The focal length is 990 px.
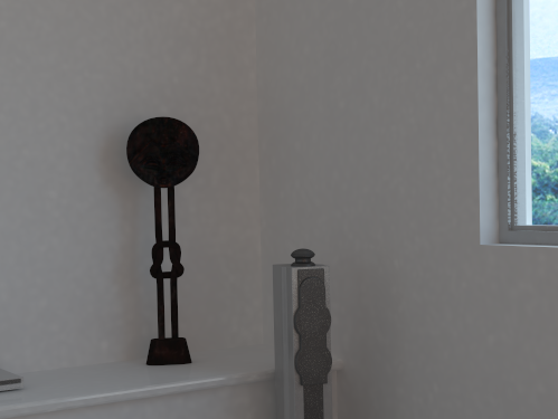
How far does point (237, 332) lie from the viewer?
16.4ft

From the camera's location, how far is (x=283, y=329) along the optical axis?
4.14m

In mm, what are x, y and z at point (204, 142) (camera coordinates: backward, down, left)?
(-4881, -329, 370)

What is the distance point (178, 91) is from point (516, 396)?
216 centimetres

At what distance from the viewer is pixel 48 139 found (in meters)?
4.41

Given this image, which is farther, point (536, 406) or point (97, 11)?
point (97, 11)

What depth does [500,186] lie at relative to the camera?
3.89m

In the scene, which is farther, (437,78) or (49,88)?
(49,88)

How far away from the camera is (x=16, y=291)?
432 centimetres

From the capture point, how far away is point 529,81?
3803mm

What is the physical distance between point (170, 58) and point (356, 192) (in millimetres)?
1132

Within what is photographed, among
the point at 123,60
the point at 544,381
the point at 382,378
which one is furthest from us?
the point at 123,60

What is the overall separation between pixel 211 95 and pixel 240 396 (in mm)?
1519

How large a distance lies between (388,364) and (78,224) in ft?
5.01

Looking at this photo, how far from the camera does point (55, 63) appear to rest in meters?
4.43

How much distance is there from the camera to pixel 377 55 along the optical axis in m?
4.31

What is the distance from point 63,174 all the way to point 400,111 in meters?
1.53

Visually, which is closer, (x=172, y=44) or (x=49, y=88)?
(x=49, y=88)

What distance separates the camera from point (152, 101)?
15.5 ft

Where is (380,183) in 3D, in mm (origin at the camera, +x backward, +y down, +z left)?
(-4309, -110, -436)

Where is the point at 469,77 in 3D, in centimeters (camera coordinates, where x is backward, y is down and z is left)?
(-388, -51, -73)

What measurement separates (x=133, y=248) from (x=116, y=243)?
93 millimetres

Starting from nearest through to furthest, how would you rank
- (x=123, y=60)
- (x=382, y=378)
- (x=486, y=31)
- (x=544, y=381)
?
(x=544, y=381) → (x=486, y=31) → (x=382, y=378) → (x=123, y=60)
